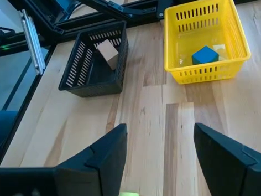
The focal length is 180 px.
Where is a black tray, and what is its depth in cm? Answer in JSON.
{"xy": [95, 63], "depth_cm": 40.4}
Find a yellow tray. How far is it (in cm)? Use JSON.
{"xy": [208, 33], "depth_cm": 34.7}
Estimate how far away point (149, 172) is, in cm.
25.0
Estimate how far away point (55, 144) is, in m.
0.325
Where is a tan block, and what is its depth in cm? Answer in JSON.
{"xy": [108, 53], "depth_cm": 36.2}
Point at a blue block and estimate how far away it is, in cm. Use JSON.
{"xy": [204, 55], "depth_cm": 28.4}
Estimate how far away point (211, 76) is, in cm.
27.6
